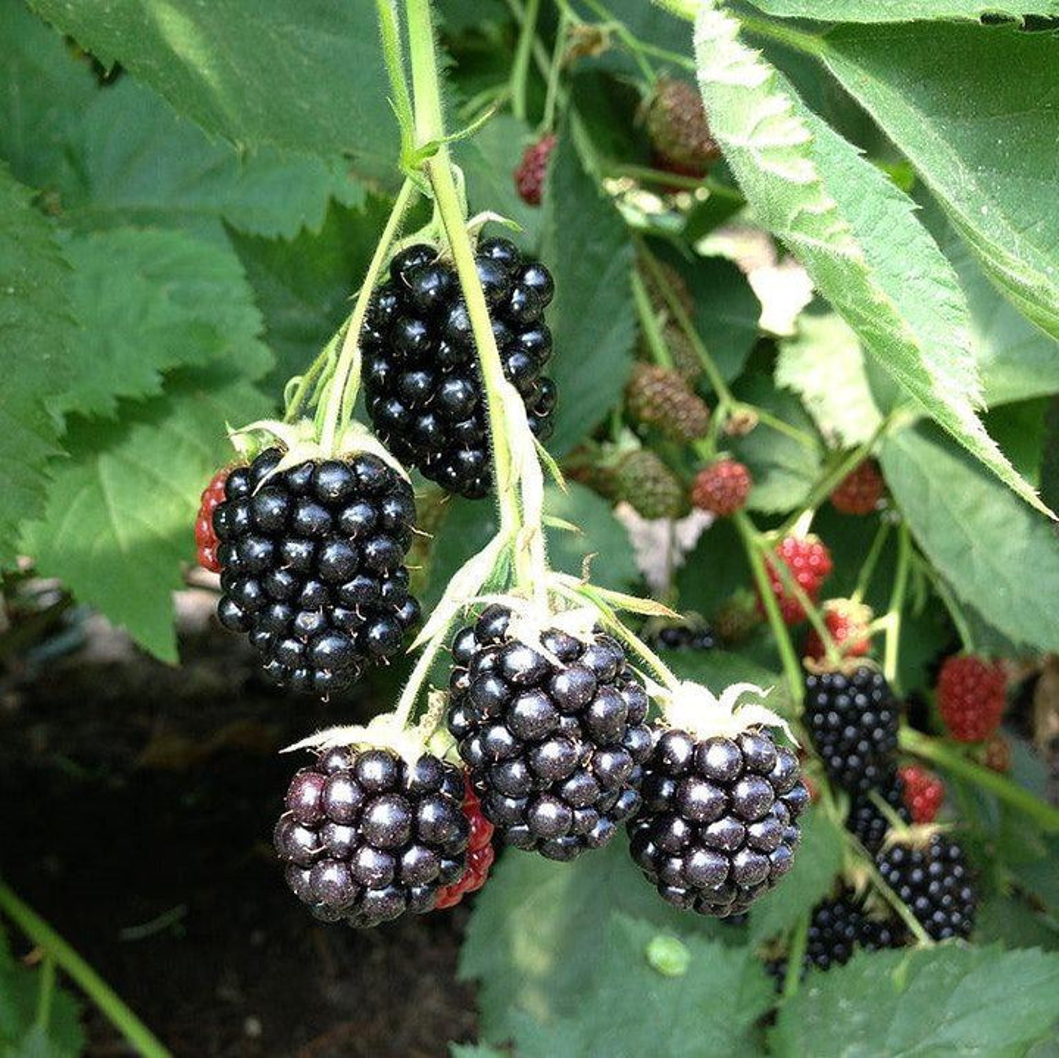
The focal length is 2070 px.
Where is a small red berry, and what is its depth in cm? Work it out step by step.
Location: (474, 852)
Edge pixels: (455, 905), (469, 780)
Span in the image = √((469 - 455)² + (905 - 780)²) = 126 px
Real span ≈ 1.3 cm
Distance = focal length × real span / span in the image = 2070 × 1.3 / 126 = 21.4 cm
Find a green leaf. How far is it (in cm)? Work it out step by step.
Location: (586, 297)
Edge pixels: (568, 136), (589, 430)
Span in the image = √((589 - 568)² + (430 - 136)²) = 295 px
Real span ≈ 4.5 cm
Distance = focal length × real span / span in the image = 2070 × 4.5 / 295 = 31.6 cm
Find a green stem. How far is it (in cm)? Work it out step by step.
Location: (352, 337)
Edge pixels: (325, 449), (408, 178)
Span in the image = √((408 - 325)² + (449 - 178)²) = 283 px
Real span ≈ 2.8 cm
Distance = focal length × real span / span in the image = 2070 × 2.8 / 283 = 20.5 cm
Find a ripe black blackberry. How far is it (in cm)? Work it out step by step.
Location: (446, 359)
Edge pixels: (428, 477), (484, 242)
Span in the image = √((484 - 428)² + (477 - 242)²) = 242 px
Real span ≈ 2.5 cm
Distance = focal length × real span / span in the image = 2070 × 2.5 / 242 = 21.4 cm
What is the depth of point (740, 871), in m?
0.202
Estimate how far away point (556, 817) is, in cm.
18.9
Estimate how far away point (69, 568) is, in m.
0.314
